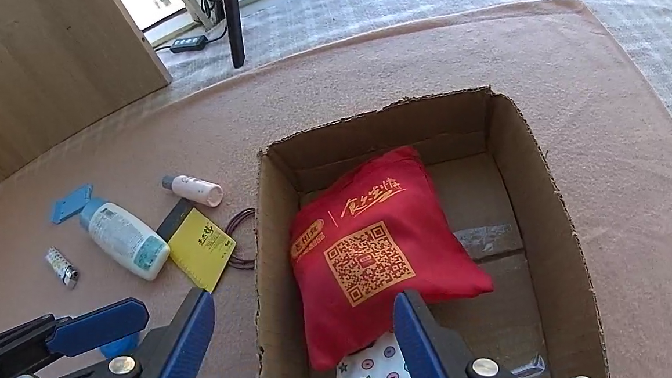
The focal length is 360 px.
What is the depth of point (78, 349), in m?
0.150
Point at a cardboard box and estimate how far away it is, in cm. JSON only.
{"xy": [476, 144], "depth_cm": 23.5}
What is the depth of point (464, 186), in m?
0.235
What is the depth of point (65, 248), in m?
0.380
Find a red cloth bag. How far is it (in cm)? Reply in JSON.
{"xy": [376, 236], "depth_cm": 18.4}
